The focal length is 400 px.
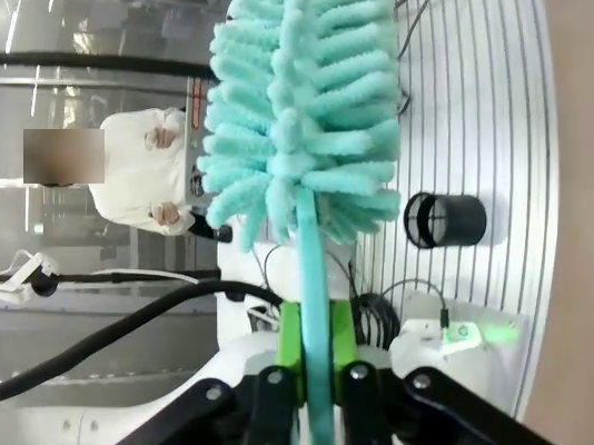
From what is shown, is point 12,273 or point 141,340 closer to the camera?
point 12,273

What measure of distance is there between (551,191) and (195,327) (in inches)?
87.89

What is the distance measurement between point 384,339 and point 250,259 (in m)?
0.426

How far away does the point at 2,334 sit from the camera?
5.955ft

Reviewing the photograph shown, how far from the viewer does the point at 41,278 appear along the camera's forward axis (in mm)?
964

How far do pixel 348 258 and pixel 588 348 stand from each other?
0.559m

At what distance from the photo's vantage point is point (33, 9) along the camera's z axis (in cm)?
201.9

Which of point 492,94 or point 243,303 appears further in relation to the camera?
point 243,303

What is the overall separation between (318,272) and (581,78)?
1.094 feet

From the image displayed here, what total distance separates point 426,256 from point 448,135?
20.4 cm

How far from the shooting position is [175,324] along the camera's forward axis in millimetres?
2288

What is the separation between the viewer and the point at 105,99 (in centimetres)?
217.8

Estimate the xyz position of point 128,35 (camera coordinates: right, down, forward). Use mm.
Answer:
(-1173, -1299, 2408)

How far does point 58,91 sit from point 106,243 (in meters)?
0.975

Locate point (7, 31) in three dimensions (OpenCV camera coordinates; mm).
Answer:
(-1928, -1260, 1947)

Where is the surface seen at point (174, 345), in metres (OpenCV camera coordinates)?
(-0.744, 0.746, 2.278)

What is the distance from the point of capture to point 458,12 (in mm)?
563

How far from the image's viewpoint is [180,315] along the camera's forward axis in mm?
2307

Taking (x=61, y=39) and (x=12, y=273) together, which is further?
(x=61, y=39)

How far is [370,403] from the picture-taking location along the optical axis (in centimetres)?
9.0

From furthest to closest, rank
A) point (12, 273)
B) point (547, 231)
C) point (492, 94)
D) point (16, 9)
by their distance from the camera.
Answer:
point (16, 9)
point (12, 273)
point (492, 94)
point (547, 231)

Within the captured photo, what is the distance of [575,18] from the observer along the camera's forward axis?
27.9 cm

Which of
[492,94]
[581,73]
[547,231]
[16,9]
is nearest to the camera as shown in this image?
[581,73]
